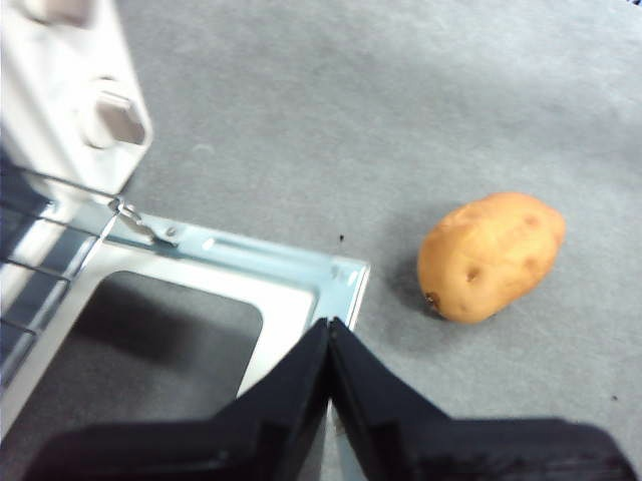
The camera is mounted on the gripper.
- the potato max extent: 9.2 centimeters
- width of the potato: 6.0 centimeters
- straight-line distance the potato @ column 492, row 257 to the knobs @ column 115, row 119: 21.0 centimeters
